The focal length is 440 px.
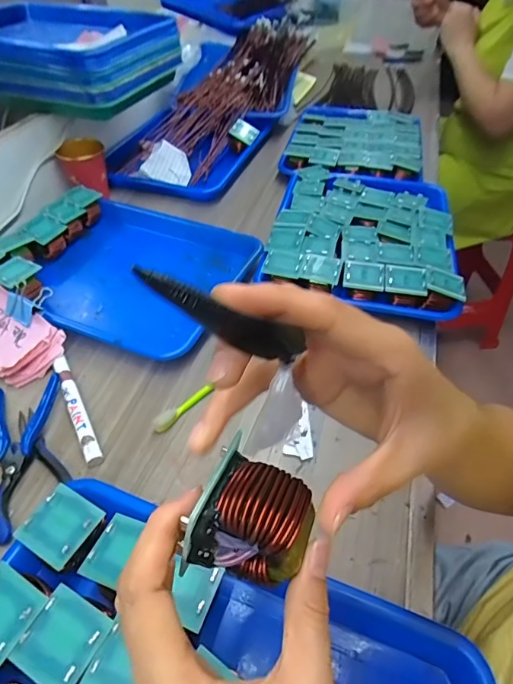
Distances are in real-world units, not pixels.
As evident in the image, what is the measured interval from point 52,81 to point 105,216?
0.191 m

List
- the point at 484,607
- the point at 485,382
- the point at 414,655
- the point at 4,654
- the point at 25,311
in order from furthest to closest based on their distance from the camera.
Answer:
the point at 485,382, the point at 25,311, the point at 484,607, the point at 414,655, the point at 4,654

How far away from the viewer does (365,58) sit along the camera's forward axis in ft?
5.264

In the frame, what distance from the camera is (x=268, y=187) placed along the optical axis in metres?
0.801

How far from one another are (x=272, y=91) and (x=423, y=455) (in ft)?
3.565

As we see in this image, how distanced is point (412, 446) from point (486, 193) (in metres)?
1.165

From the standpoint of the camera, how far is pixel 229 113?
0.918 meters

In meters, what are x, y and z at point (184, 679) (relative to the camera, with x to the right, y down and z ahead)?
(-0.023, 0.107, 0.138)

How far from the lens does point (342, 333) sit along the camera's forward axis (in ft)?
0.508

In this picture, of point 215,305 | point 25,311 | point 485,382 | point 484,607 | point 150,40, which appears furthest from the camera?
point 485,382

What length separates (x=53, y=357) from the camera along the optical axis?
0.467 meters

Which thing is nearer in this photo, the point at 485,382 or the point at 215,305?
the point at 215,305

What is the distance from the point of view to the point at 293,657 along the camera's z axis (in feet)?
0.496

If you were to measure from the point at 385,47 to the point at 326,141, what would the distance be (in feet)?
3.606

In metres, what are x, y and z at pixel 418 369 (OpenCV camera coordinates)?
(0.061, 0.011, 0.165)

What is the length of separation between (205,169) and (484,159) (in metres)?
0.735

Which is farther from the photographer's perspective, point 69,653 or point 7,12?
point 7,12

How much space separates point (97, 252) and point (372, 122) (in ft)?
2.079

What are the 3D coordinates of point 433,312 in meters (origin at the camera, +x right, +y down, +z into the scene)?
(0.202, -0.034, 0.498)

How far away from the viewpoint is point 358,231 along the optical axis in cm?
58.5

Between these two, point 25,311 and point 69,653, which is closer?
point 69,653

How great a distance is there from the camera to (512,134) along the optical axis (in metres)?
1.002

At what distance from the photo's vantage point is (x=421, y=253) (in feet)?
1.783
